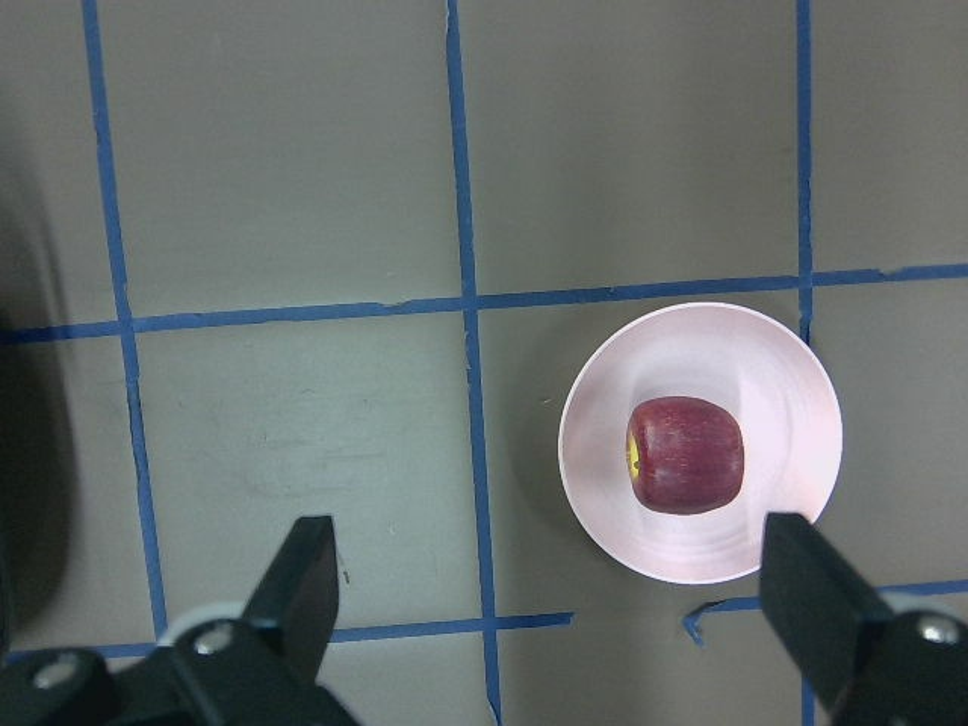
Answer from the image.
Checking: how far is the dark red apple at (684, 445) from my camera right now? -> 0.432 metres
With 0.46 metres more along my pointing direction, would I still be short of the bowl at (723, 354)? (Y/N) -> N
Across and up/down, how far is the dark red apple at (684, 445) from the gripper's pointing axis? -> right: 0.097 metres / down: 0.069 metres
